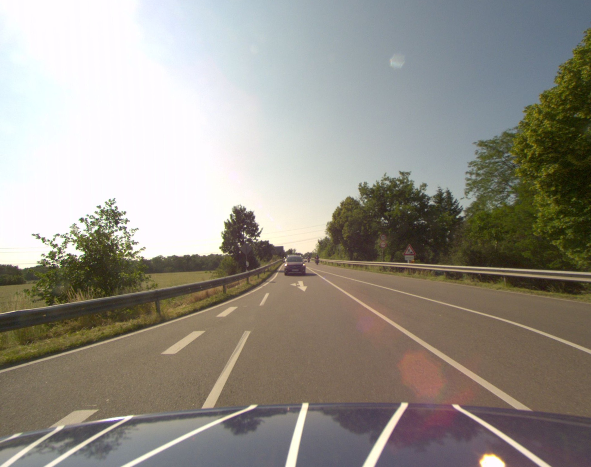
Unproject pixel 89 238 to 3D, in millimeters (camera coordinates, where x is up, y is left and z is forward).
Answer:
(-241, 8007, 11760)

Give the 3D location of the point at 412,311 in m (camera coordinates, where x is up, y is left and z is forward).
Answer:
(-2.17, -3.25, 7.82)

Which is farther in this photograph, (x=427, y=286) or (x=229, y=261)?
(x=229, y=261)

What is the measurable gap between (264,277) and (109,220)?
1179 cm

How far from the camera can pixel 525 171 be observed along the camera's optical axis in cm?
1055

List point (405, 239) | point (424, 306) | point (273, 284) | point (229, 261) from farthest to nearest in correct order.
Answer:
point (229, 261) → point (405, 239) → point (273, 284) → point (424, 306)

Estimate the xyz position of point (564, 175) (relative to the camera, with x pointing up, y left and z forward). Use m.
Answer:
(1.82, -8.58, 9.22)

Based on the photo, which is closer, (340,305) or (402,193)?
(340,305)

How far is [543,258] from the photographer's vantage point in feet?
68.9

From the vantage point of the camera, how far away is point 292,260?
78.1ft

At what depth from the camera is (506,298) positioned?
9515mm

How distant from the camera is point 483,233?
1065 inches

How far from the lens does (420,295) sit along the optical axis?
35.1ft

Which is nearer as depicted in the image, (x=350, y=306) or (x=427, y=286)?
(x=350, y=306)

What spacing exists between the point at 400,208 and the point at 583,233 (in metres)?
14.3

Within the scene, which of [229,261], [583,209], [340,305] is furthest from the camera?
[229,261]

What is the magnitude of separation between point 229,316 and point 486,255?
27.0m

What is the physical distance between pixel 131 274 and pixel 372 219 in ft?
71.4

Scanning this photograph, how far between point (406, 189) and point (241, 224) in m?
17.1

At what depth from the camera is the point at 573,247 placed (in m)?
12.2

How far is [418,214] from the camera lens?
26.0 m

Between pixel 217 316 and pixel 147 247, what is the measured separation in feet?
19.7

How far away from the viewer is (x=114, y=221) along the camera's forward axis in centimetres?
1110
